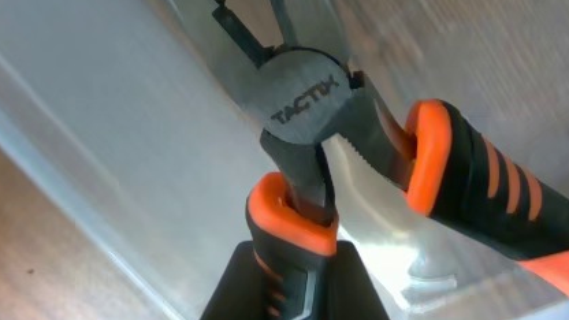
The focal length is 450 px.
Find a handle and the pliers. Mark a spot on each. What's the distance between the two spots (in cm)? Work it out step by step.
Handle: pixel (296, 245), depth ≈ 7.5 cm
Pliers: pixel (311, 99), depth ≈ 7.5 cm
Difference in the image plane ≈ 2.5 cm
Depth difference = 7.5 − 7.5 = 0.0 cm
Distance = √(difference in the image plane² + depth difference²) = √(2.5² + 0.0²) = 2.5 cm
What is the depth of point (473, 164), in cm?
7.2
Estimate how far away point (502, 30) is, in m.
0.19
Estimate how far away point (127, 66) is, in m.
0.22
